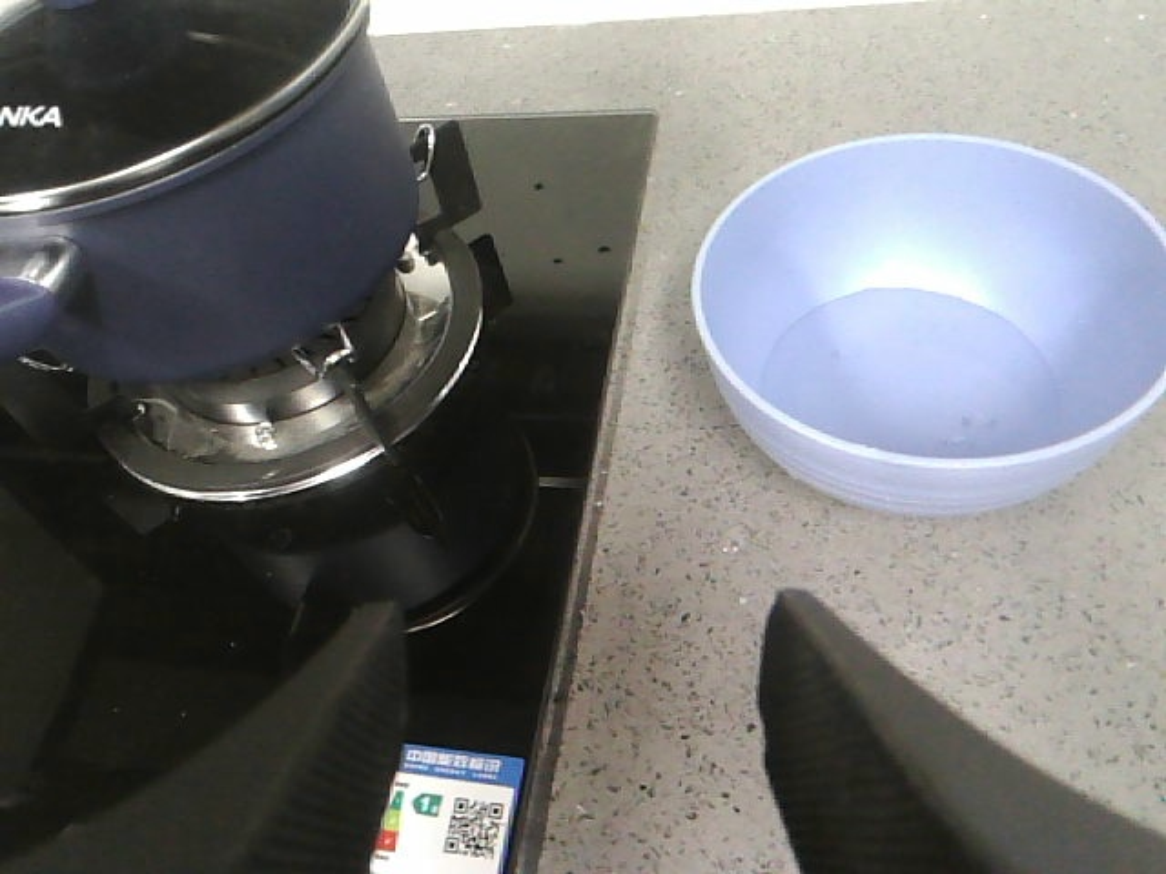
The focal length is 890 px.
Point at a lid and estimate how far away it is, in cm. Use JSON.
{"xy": [122, 91], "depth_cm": 26.8}
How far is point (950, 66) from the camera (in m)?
0.479
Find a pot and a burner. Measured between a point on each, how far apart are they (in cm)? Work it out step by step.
Pot: pixel (208, 177), depth ≈ 25.8 cm
Burner: pixel (274, 428), depth ≈ 36.9 cm
Offset across the image ≈ 7.6 cm
Depth offset = 36.9 - 25.8 = 11.1 cm
Total distance = √(offset across the image² + depth offset²) = √(7.6² + 11.1²) = 13.5 cm
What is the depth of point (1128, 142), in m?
0.418
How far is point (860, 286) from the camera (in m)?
0.362
